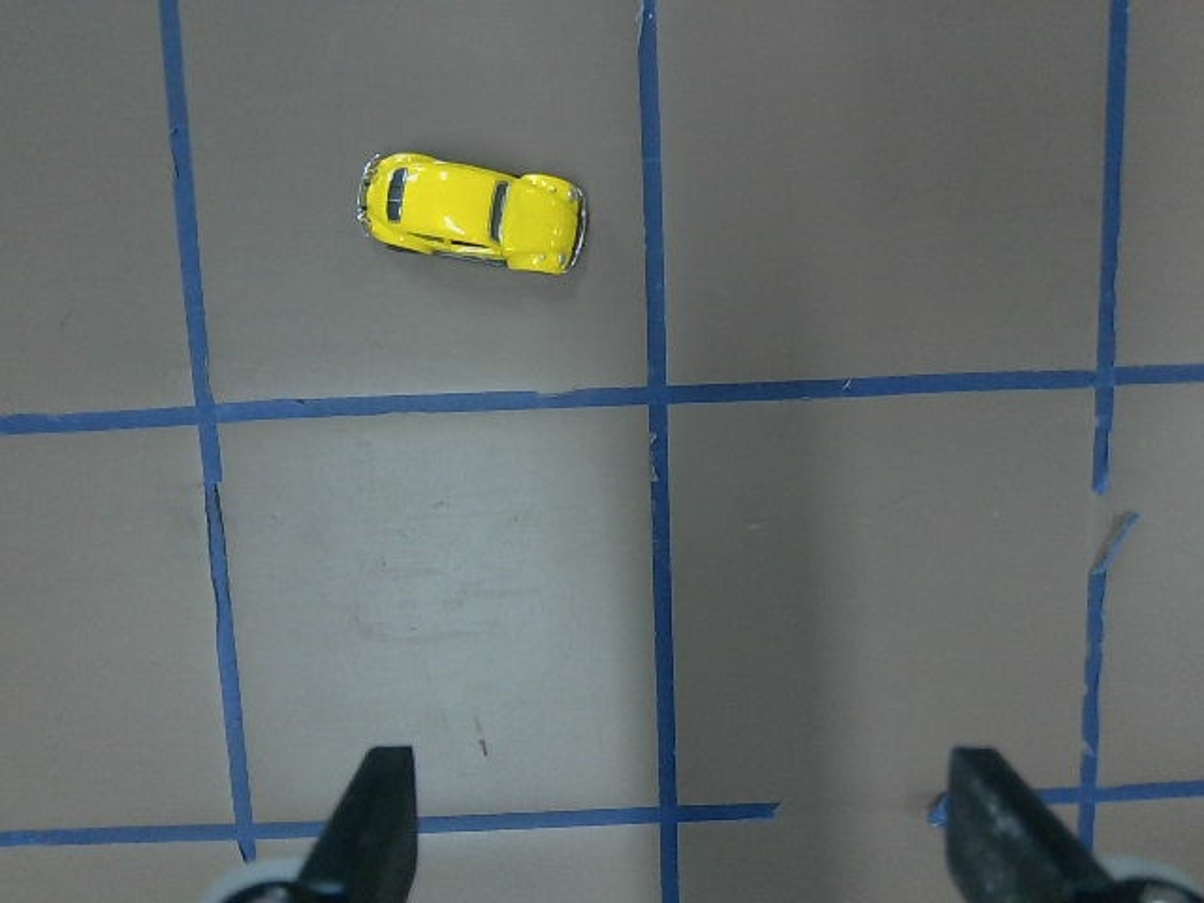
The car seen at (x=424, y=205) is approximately 4 cm in width.
